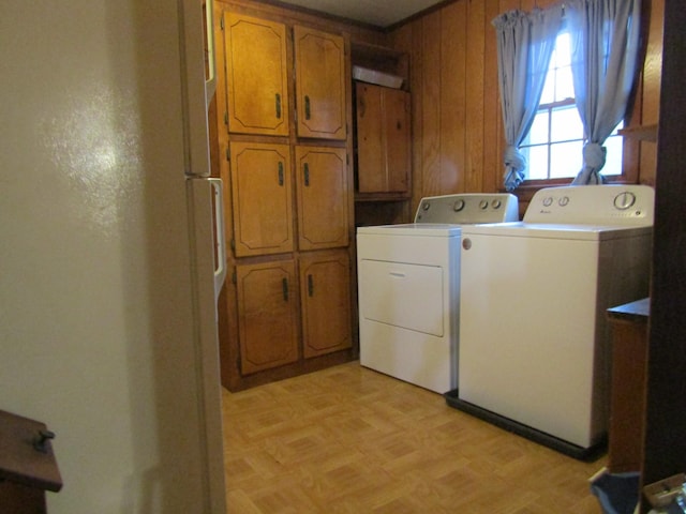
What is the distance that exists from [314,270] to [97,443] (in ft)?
7.10

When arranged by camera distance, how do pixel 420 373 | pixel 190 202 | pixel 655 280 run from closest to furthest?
pixel 655 280
pixel 190 202
pixel 420 373

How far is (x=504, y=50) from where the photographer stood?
2.72 metres

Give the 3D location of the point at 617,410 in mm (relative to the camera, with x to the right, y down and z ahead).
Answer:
(894, 500, 1521)

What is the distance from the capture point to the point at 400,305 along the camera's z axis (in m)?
2.74

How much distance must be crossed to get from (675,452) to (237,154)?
230cm

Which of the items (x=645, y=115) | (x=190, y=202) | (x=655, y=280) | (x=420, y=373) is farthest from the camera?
(x=420, y=373)

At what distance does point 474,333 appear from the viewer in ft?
7.54

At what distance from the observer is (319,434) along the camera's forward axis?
216 centimetres

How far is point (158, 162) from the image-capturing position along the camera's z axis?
0.85 m

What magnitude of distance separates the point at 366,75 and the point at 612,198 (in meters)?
1.73

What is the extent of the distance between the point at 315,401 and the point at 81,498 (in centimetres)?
181

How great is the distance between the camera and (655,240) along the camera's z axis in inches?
29.0

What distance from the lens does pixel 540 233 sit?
6.53ft

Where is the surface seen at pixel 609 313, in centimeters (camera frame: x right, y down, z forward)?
(86, 18, 152)

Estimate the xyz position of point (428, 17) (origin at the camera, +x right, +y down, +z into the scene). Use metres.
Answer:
(0.59, -1.66, 3.24)

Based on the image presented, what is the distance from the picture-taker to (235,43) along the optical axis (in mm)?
2508

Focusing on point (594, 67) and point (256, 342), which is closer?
point (594, 67)

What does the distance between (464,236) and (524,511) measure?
1.22m

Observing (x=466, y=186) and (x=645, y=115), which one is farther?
(x=466, y=186)

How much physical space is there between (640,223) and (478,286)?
2.45 ft

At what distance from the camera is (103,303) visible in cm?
80

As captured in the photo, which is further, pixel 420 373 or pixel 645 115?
pixel 420 373
